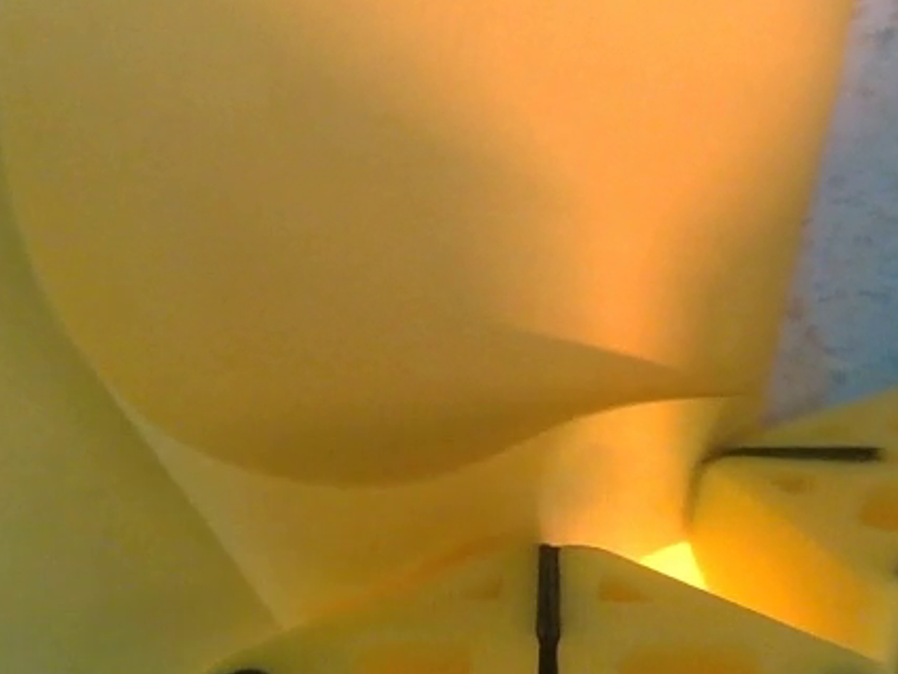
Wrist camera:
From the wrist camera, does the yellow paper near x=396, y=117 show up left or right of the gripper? Confirmed: left.
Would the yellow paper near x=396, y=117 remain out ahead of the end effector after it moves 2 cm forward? no
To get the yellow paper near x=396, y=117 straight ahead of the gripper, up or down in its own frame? Move the gripper up.
